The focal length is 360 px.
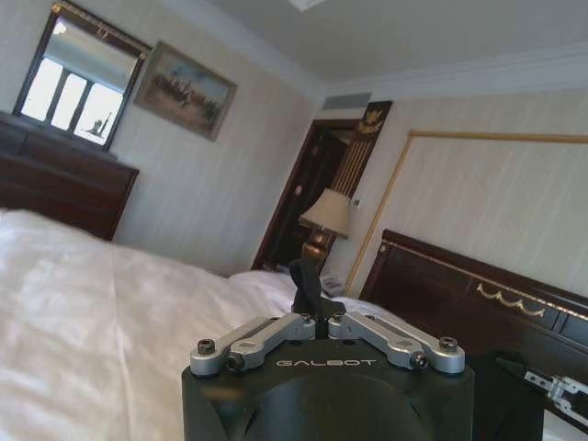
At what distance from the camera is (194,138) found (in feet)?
11.490

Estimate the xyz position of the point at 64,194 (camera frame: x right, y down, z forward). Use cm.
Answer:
(-170.9, -23.0, 265.7)

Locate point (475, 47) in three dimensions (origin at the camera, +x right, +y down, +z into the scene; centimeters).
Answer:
(118.5, -117.9, 238.1)

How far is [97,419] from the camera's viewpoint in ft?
1.874

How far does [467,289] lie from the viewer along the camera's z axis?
209.5 cm

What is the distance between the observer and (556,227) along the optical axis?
1.842 meters

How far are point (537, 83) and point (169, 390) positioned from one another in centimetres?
253.2

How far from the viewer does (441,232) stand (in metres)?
2.341

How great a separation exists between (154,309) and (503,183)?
2.012 m

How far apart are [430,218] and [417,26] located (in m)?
1.284

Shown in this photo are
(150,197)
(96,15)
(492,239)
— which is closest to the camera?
(492,239)

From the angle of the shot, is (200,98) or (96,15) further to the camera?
(200,98)

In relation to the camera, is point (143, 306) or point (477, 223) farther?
point (477, 223)

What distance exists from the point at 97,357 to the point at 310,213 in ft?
7.348

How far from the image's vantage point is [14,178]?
8.141 ft

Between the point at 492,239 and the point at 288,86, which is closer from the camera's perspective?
the point at 492,239

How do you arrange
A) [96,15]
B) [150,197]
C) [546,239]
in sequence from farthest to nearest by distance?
[150,197] > [96,15] > [546,239]

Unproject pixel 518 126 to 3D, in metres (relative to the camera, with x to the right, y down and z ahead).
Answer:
(1.337, -0.596, 2.167)

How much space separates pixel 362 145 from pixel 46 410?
3.001m

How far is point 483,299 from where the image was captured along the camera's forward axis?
2.009m

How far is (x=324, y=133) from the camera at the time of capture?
399.4 centimetres

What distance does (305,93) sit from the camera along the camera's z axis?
397.4 centimetres

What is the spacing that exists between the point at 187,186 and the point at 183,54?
1210mm
